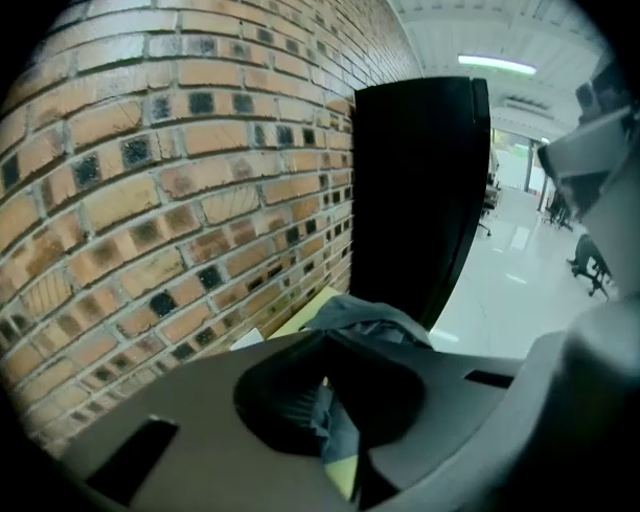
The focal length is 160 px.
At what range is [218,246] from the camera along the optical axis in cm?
27.8

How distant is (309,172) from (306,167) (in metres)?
0.016

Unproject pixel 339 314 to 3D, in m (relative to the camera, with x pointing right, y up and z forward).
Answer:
(0.054, -0.166, 0.434)

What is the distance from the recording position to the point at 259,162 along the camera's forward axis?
0.940 ft

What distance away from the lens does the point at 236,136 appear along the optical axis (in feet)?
0.754

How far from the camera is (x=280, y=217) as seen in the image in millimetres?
376

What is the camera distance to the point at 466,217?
0.366 metres

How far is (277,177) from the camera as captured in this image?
1.087 ft

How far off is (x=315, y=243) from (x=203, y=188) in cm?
35.2

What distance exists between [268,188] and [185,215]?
175 millimetres

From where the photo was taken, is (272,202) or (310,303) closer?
(272,202)

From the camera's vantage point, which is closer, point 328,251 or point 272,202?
point 272,202

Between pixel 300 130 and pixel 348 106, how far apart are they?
28.3 cm

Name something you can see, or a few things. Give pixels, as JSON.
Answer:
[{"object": "garment", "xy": [369, 316]}]

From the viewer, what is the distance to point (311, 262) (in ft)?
1.723

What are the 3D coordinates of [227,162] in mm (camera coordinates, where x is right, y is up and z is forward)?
(-168, 167, 238)

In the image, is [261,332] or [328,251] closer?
[261,332]

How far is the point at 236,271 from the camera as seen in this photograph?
326mm
